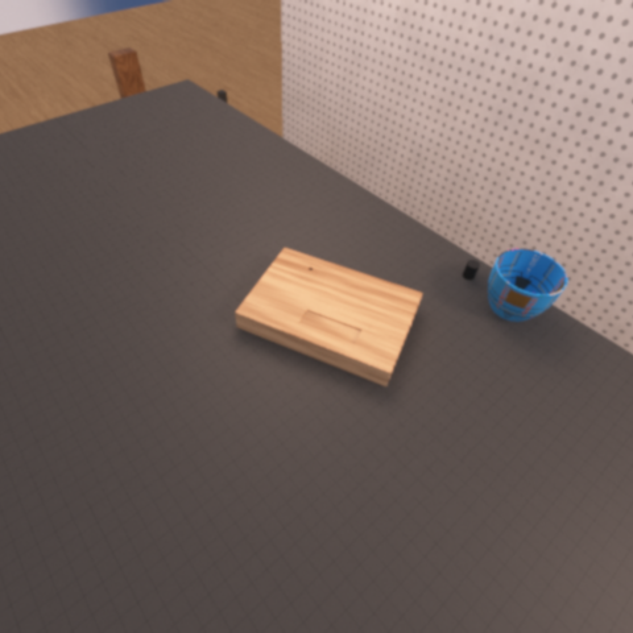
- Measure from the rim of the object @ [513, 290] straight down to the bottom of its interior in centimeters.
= 5.7
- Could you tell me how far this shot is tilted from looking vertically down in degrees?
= 40
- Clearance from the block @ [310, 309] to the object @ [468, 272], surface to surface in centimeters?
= 8.7
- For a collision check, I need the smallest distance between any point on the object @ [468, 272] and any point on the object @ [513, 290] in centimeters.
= 2.2
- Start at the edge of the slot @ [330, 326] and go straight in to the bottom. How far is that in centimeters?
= 0.3
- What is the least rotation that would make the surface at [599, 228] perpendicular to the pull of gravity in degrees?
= 90
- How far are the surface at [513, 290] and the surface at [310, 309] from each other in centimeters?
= 22.5
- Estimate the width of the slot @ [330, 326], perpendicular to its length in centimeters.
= 2.2
